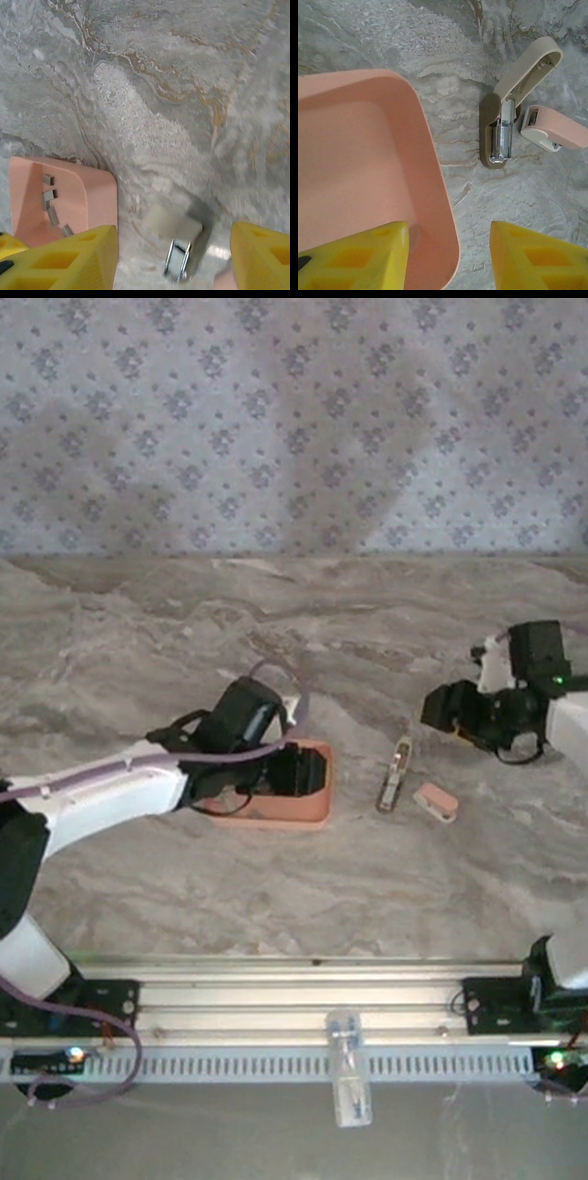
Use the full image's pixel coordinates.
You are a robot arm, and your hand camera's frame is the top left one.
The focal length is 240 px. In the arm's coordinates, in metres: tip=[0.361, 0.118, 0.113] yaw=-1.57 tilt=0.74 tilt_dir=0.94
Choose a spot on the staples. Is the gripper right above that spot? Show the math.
Staples: at (51, 195)
Going straight down, the gripper lands at: (252, 189)
Offset right in the image ~ -0.281 m
Offset up in the image ~ -0.041 m
Image right, in the arm's axes = (cos(yaw), sin(yaw)) = (cos(-1.57), sin(-1.57)) = (0.001, -1.000)
Image up, in the arm's axes = (-sin(yaw), cos(yaw)) = (1.000, 0.001)
Move = offset right * image right + offset up * image up = -0.281 * (0.001, -1.000) + (-0.041) * (1.000, 0.001) = (-0.041, 0.281) m
Goal = tip + move = (0.361, 0.118) + (-0.041, 0.281) = (0.320, 0.399) m
Distance to move = sqrt((-0.041)**2 + 0.281**2) = 0.284 m
Lined up (within 0.02 m)? 0.284 >= 0.02, so no
